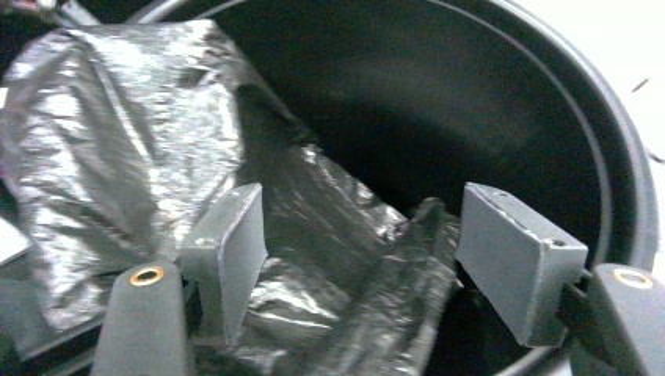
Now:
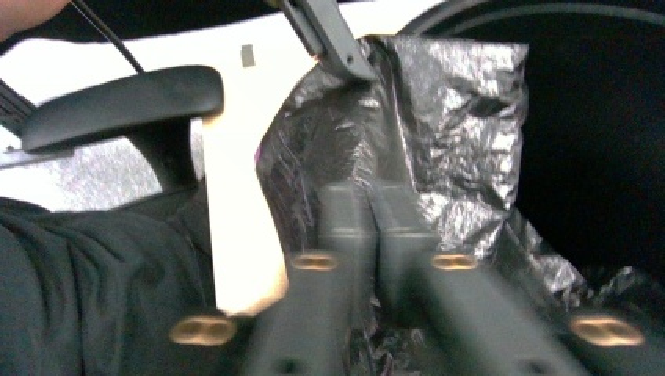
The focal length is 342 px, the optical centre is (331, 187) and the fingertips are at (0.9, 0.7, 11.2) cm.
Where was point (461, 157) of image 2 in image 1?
[183, 126]
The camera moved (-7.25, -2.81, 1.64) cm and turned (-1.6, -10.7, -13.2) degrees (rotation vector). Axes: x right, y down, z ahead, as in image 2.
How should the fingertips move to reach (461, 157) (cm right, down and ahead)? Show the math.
Same point in image 1: (183, 126)
Lens distortion: small
With the camera's turn undone = (183, 126) rotated by (1.6, 10.7, 13.2) degrees = (270, 96)
Shift in x = 270 - 461 = -191 px
Pixels from centre = 270 - 331 = -61 px
Depth = (focal length * move right - pixels from centre * move ahead) / shift = (342 * (-7.25) - (-61) * 1.64) / (-191) = (-2479.5 - (-100.04)) / (-191) = -2379.46 / (-191) = 12.5 cm
Right of the camera = (x - centre x) * depth / focal length = (461 - 331) * 12.5 / 342 = 4.8 cm
Down from the camera = (y - centre y) * depth / focal length = (157 - 187) * 12.5 / 342 = -1.1 cm
From the fingertips = (right, down, depth) - fingertips = (4.8, -1.1, 12.5) - (0.9, 0.7, 11.2) = (3.9, -1.8, 1.3) cm
Between the fingers? no
